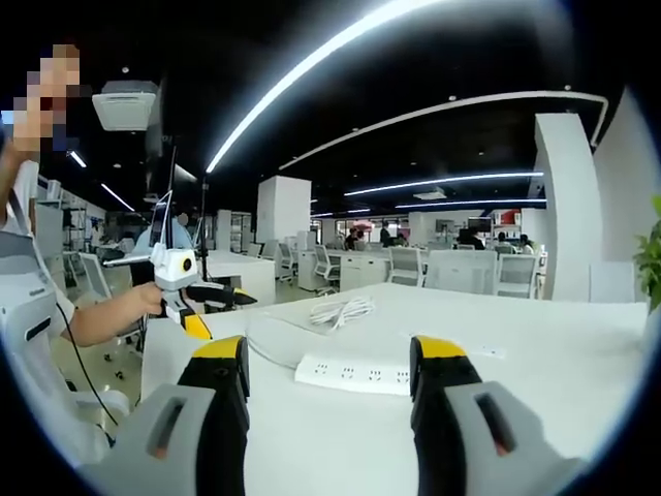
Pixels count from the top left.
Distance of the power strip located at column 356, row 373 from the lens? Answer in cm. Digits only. 32.0
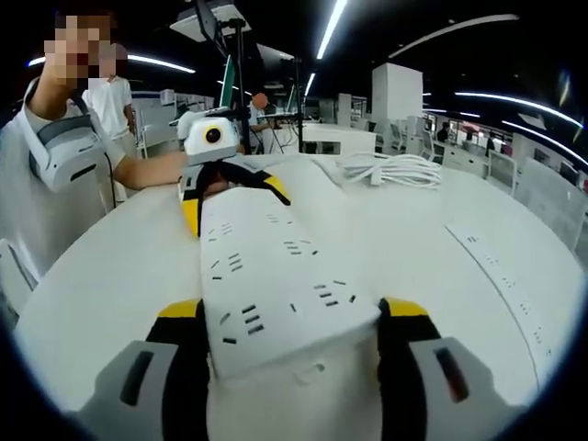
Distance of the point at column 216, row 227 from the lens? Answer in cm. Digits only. 17.4
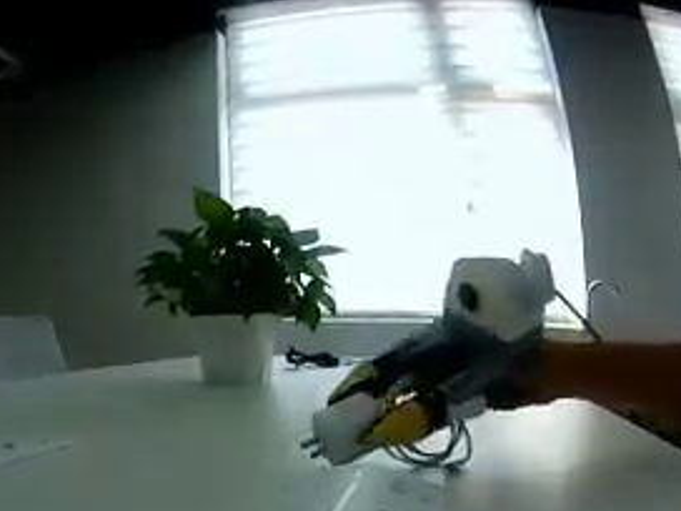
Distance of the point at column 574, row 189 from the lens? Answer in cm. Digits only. 238.7
